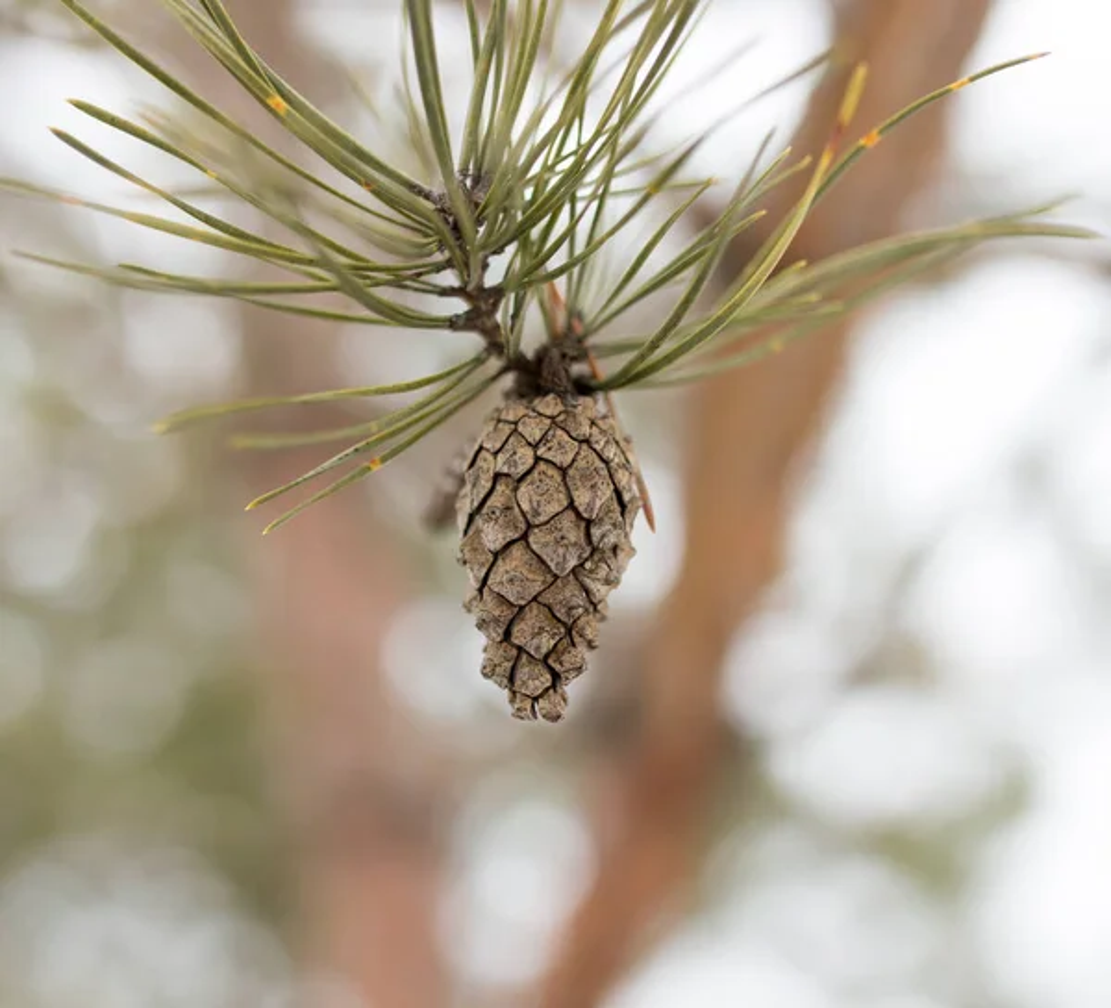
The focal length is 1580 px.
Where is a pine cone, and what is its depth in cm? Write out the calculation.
Pixel: (545, 543)
Endpoints: (530, 718), (556, 395)
Span in pixels = √((556 − 530)² + (718 − 395)²) = 324 px
Real span ≈ 4.4 cm
Distance from the camera = focal length × real span / span in pixels = 1580 × 4.4 / 324 = 21.5 cm
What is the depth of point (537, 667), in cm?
21.2
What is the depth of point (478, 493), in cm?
21.8
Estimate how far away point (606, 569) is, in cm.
21.6
